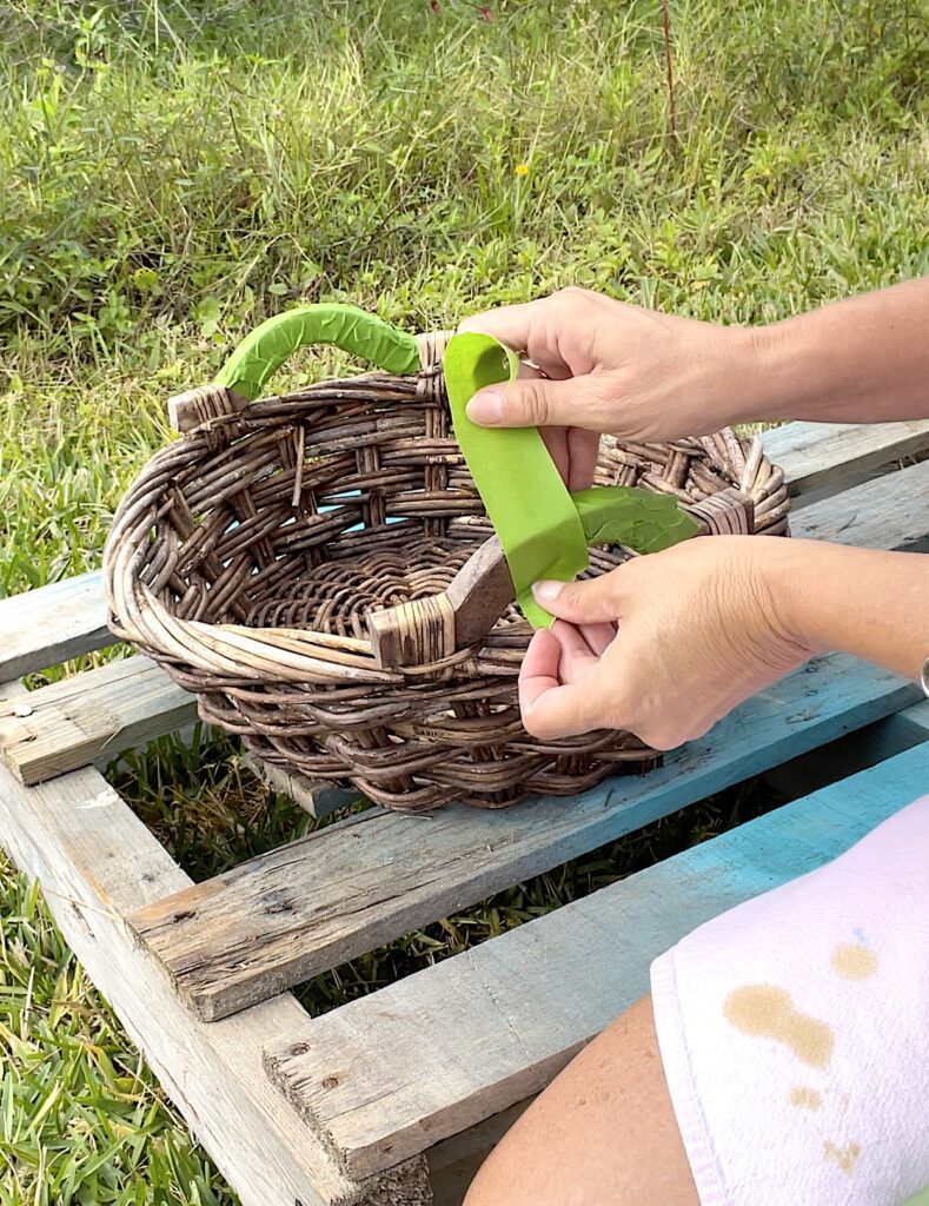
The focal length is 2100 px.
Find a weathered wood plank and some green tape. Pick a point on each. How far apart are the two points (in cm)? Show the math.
Weathered wood plank: pixel (468, 850), depth ≈ 107.6 cm
Green tape: pixel (515, 476), depth ≈ 98.9 cm
Offset in the image plane ≈ 18.8 cm
Depth offset = 107.6 - 98.9 = 8.7 cm
Distance = sqrt(offset in the image plane^2 + depth offset^2) = sqrt(18.8^2 + 8.7^2) = 20.7 cm
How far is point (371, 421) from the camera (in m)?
1.335
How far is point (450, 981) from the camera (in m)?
0.995
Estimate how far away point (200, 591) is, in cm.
125.2
